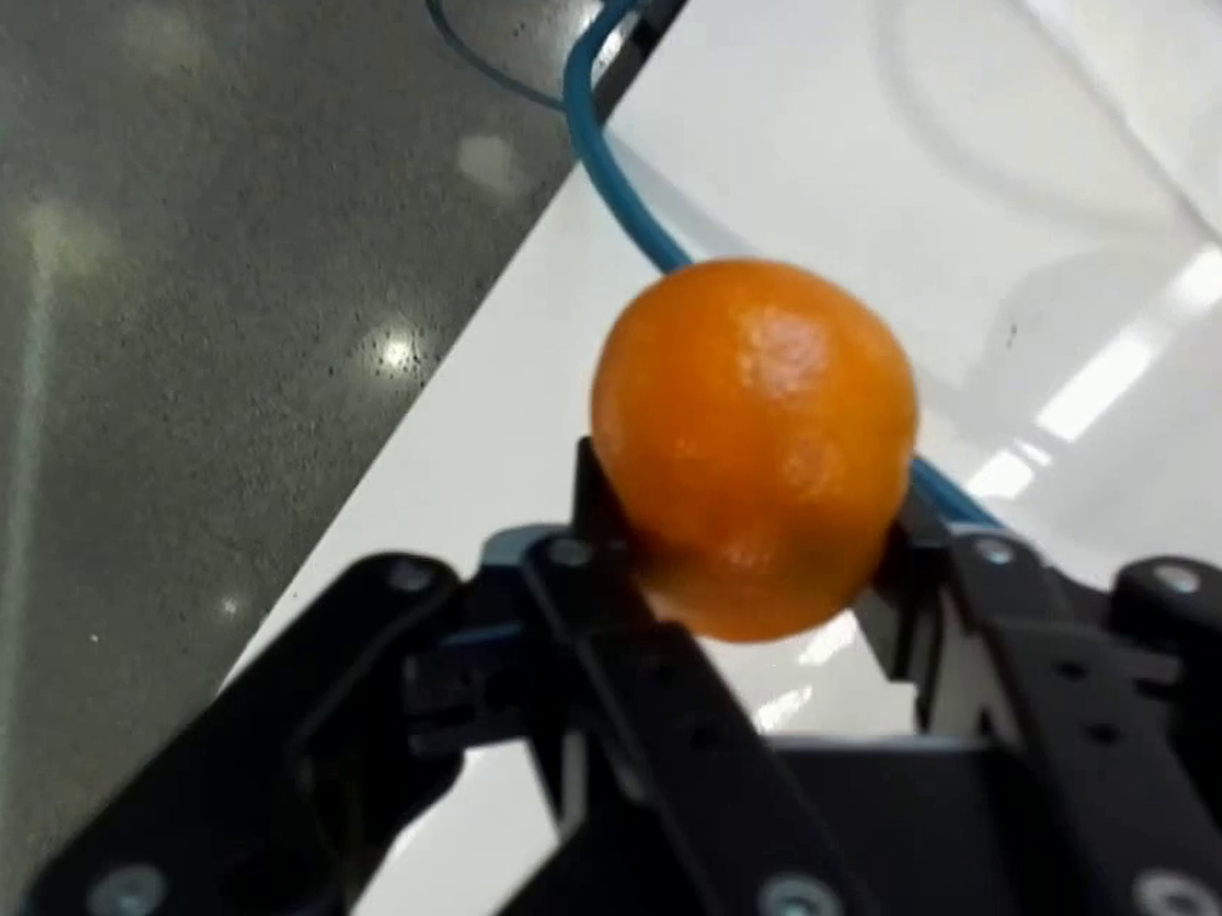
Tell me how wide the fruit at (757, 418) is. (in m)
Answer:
0.045 m
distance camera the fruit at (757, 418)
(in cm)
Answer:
14.2 cm
